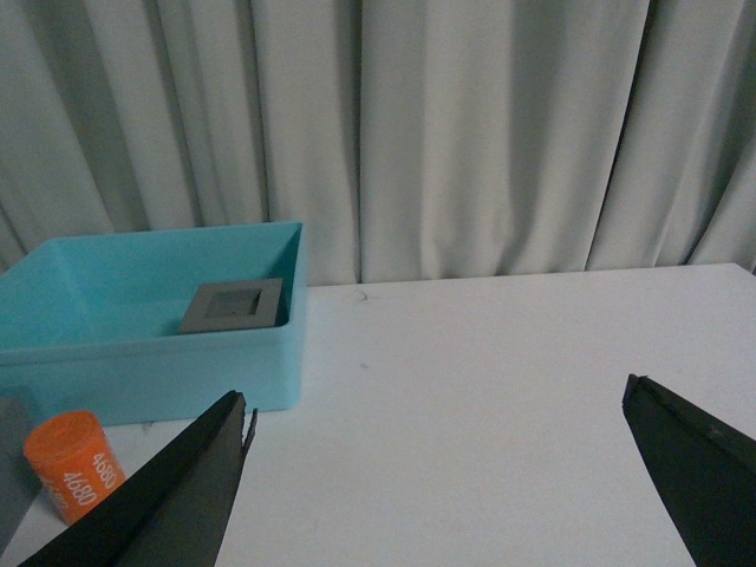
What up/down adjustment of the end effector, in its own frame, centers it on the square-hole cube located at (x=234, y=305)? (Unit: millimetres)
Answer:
Shift 184 millimetres down.
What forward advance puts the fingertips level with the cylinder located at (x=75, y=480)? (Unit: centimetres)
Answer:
14.2 centimetres ahead.
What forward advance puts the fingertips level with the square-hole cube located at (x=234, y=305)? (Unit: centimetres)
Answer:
33.0 centimetres ahead.
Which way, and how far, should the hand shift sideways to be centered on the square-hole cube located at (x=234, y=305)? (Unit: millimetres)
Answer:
Close to 156 millimetres to the left.
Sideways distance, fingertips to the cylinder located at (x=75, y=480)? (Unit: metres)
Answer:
That's 0.224 metres to the left.
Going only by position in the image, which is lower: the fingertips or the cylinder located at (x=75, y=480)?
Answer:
In the image, the cylinder located at (x=75, y=480) appears lower than the fingertips.
